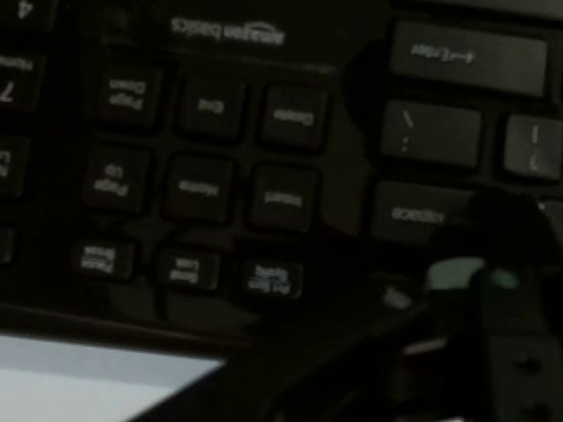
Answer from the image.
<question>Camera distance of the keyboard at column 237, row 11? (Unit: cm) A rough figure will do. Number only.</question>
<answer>18</answer>
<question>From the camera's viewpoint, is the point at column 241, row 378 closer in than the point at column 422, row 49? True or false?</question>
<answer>true</answer>
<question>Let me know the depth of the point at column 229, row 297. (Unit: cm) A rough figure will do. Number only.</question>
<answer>18</answer>
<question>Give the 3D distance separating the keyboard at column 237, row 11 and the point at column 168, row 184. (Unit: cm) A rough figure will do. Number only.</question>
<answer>4</answer>
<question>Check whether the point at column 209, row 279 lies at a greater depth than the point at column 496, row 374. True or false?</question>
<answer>true</answer>
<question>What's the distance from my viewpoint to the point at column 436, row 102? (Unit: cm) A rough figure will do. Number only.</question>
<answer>18</answer>
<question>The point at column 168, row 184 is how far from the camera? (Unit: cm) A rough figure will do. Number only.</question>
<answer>18</answer>
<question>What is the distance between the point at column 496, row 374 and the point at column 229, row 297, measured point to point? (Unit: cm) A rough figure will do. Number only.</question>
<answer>9</answer>
